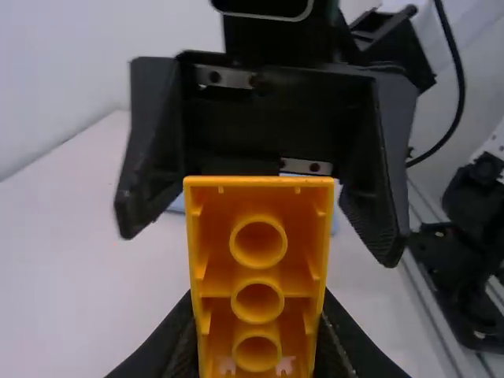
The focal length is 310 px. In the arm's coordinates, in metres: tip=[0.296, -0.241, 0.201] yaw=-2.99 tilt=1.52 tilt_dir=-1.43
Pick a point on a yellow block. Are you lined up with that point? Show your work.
Yellow block: pixel (260, 230)
Going straight down, the gripper lands at: (260, 303)
Gap right in the image ≈ -0.003 m
Gap up in the image ≈ -0.002 m
Image right, in the arm's axes = (cos(yaw), sin(yaw)) = (cos(-2.99), sin(-2.99)) = (-0.989, -0.151)
Image up, in the arm's axes = (-sin(yaw), cos(yaw)) = (0.151, -0.989)
Move = gap right × image right + gap up × image up = -0.003 × (-0.989, -0.151) + (-0.002) × (0.151, -0.989) = (0.003, 0.002) m
Goal = tip + move = (0.296, -0.241) + (0.003, 0.002) = (0.299, -0.239) m
Length of the move = √(0.003² + 0.002²) = 0.004 m
Lined up (within 0.02 m)? 0.004 < 0.02, so yes
